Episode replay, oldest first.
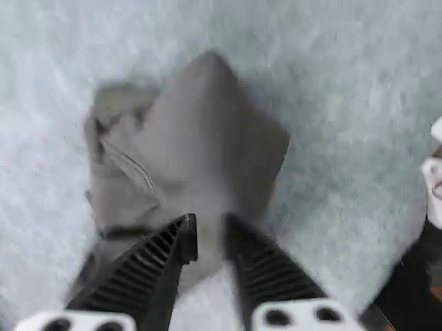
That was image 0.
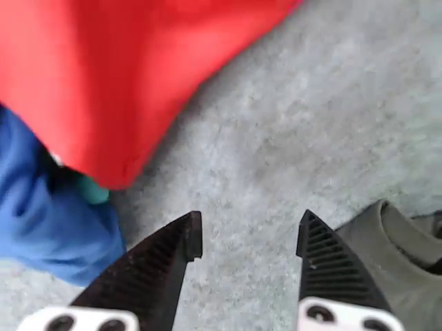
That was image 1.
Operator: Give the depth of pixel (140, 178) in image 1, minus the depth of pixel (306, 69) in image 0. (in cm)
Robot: -7.4 centimetres.
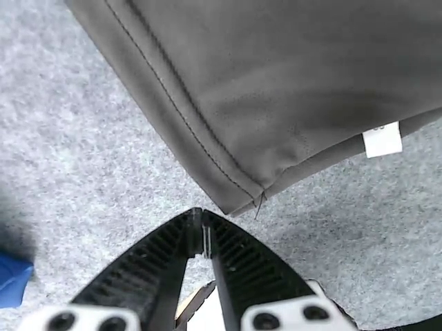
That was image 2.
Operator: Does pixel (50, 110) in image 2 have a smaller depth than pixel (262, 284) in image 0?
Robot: Nope.
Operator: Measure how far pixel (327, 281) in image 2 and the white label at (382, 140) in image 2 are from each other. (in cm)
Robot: 10.2 centimetres.
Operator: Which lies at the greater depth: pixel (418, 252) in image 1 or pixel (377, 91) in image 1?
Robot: Pixel (418, 252) in image 1.
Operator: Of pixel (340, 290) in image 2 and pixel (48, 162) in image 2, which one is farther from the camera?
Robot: Pixel (340, 290) in image 2.
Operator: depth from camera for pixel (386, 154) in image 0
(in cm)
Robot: 23.4 centimetres.
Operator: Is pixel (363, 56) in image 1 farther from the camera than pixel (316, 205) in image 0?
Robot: Nope.
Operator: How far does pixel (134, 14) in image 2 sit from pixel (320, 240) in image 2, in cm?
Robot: 14.9 centimetres.
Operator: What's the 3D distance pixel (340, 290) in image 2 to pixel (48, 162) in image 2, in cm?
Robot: 18.8 centimetres.
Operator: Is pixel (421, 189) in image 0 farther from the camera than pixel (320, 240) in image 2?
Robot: Yep.
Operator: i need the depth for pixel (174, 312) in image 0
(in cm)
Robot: 27.2 centimetres.
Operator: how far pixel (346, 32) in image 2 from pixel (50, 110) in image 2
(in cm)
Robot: 12.2 centimetres.
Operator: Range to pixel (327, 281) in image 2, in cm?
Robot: 19.9 centimetres.
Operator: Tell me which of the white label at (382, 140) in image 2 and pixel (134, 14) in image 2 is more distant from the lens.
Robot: The white label at (382, 140) in image 2.
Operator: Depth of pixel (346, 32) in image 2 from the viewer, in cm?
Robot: 12.1 centimetres.
